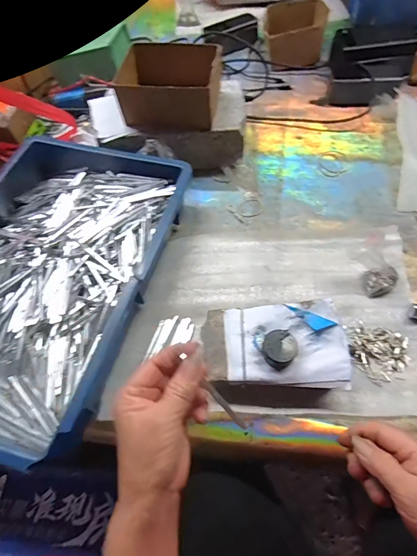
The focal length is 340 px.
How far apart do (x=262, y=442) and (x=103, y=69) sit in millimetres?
710

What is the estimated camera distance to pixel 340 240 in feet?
1.694

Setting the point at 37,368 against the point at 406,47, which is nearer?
the point at 37,368

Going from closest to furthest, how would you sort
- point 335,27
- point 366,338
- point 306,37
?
point 366,338 → point 306,37 → point 335,27

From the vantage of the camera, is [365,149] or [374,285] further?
[365,149]

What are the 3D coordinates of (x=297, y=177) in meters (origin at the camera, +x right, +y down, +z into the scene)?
(0.152, -0.172, 0.577)

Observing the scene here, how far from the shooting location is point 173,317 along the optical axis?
17.90 inches

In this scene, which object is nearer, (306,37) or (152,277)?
(152,277)

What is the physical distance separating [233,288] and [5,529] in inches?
22.02

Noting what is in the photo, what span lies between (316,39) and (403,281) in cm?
54.3

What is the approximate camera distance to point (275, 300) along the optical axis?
463 mm

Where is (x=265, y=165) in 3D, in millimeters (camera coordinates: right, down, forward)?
(100, -198, 595)

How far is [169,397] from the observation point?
0.846 feet

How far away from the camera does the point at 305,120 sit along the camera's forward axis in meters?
0.649

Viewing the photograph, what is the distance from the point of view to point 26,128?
0.655 metres

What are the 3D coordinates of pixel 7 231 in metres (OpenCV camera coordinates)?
(-0.289, -0.067, 0.485)

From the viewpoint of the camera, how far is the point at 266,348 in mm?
378

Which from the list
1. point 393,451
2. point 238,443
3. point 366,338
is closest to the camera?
point 393,451

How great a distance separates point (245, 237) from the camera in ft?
1.690

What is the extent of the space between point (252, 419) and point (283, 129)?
1.692 feet

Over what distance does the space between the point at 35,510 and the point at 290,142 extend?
78.8cm

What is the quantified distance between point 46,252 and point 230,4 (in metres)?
0.812

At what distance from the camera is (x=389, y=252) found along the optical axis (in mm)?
486
